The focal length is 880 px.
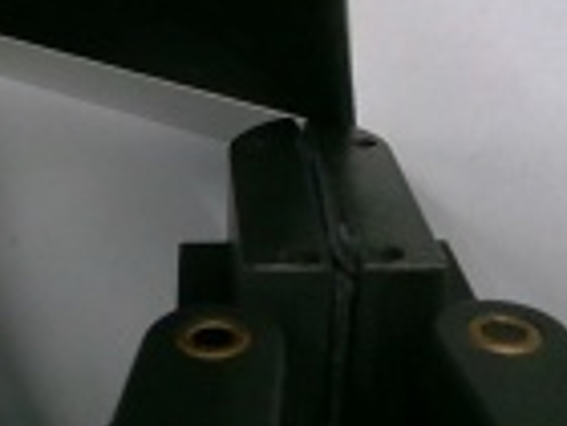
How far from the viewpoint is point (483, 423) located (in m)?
0.064

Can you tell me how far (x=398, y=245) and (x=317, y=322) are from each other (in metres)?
0.010

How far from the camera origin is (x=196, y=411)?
0.064 meters

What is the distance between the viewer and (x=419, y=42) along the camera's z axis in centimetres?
14.1

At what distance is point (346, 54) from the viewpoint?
0.094 metres

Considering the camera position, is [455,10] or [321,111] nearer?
[321,111]

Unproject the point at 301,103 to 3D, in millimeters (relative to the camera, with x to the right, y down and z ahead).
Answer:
(2, -13, 105)

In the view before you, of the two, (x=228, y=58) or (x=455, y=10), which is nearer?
(x=228, y=58)

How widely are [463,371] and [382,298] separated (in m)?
0.012

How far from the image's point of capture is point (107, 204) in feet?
0.433

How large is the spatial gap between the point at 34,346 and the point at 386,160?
60 millimetres

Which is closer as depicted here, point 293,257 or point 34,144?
point 293,257

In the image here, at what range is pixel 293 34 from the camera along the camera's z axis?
9.1 centimetres

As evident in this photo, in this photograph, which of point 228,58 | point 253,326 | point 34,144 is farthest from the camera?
point 34,144

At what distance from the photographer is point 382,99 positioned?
137 mm

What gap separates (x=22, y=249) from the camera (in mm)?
129

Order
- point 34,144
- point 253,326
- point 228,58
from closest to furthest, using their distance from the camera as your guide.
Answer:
1. point 253,326
2. point 228,58
3. point 34,144

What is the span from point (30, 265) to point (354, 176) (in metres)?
0.058

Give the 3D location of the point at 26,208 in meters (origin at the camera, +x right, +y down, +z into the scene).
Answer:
(-0.039, -0.001, 0.132)

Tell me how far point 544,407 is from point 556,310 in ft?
0.209

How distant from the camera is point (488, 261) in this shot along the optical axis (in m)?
0.128

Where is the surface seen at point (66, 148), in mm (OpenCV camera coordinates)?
(-34, -10, 135)

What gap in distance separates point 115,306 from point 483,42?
7.0 centimetres
